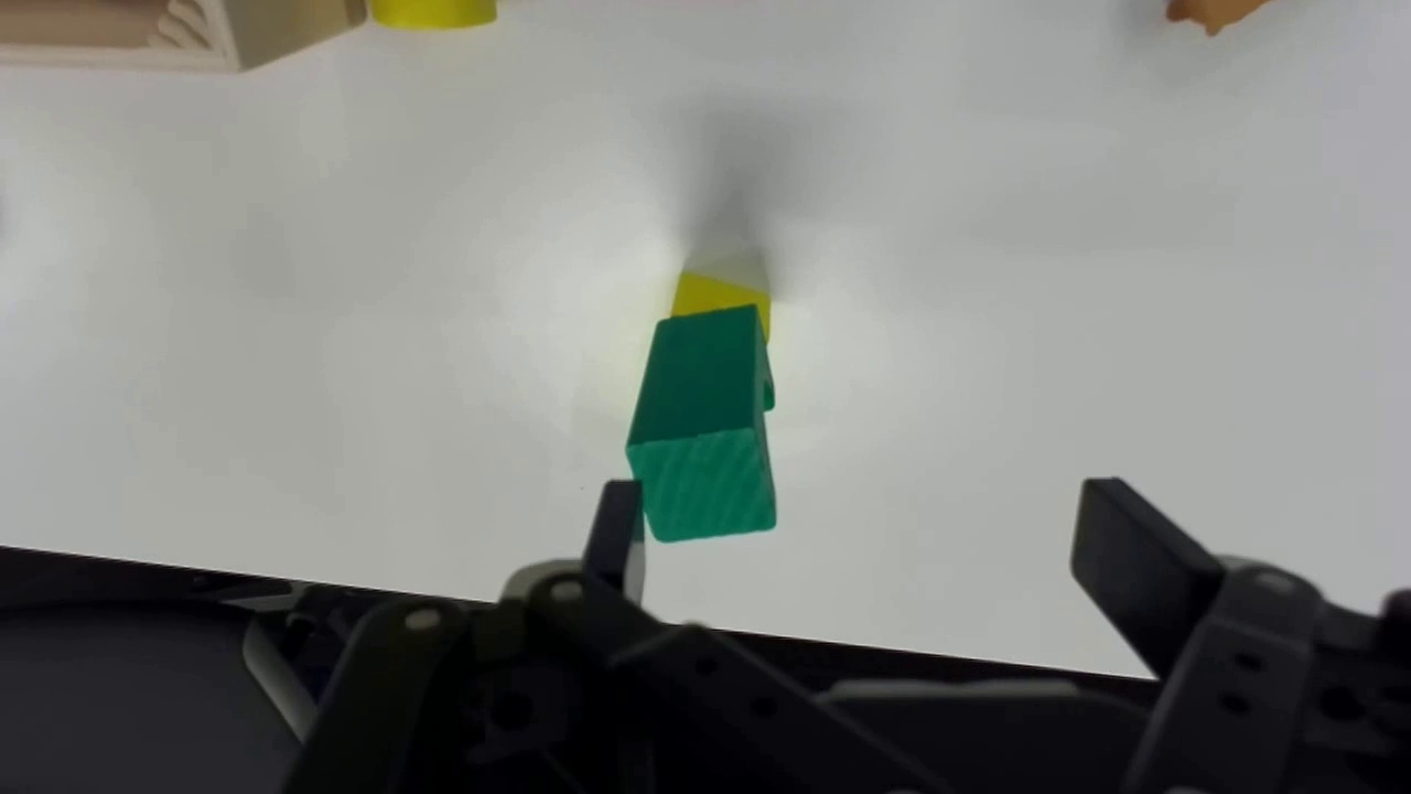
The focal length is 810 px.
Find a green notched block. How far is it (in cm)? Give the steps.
Pixel: (698, 450)
Edge pixels: (629, 432), (763, 417)
Size in the image = √((763 − 629)² + (432 − 417)²) = 135 px
True size ≈ 3.1 cm
Distance = focal length × true size ÷ size in the image = 810 × 3.1 ÷ 135 = 18.6 cm
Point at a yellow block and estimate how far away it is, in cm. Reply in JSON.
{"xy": [708, 293], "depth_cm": 24.3}
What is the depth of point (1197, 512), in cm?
29.0
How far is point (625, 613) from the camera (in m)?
0.109
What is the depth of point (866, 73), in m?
0.215
